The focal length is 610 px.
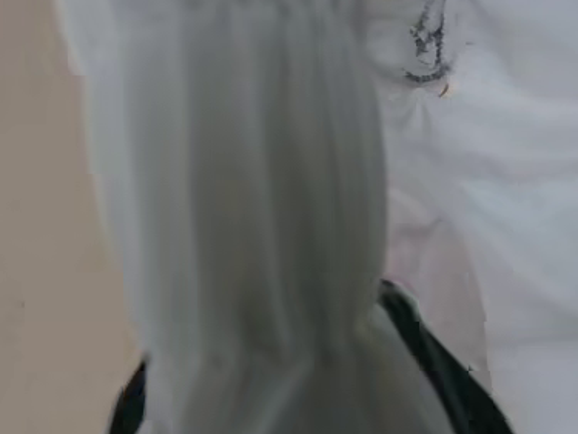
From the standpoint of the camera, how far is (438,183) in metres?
0.209

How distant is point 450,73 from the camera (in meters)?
0.214

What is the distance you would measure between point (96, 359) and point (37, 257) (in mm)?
62

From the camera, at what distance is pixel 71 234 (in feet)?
0.879

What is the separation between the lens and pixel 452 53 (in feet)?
0.705

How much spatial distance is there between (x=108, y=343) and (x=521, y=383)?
0.153m

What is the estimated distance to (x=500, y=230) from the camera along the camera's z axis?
0.199 metres

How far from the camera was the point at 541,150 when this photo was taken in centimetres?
20.1

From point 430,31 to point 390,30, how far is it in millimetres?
14

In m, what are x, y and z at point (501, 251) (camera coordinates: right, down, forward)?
(0.065, 0.011, 0.197)

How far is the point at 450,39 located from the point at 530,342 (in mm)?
103

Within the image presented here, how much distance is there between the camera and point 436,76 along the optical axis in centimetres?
21.6

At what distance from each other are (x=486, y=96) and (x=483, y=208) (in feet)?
0.123

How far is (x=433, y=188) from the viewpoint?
0.685 feet

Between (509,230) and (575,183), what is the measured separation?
23mm

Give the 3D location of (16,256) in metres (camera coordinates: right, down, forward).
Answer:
(-0.130, 0.019, 0.277)

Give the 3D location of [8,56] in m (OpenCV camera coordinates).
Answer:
(-0.150, -0.086, 0.317)

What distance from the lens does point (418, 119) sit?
0.709 ft
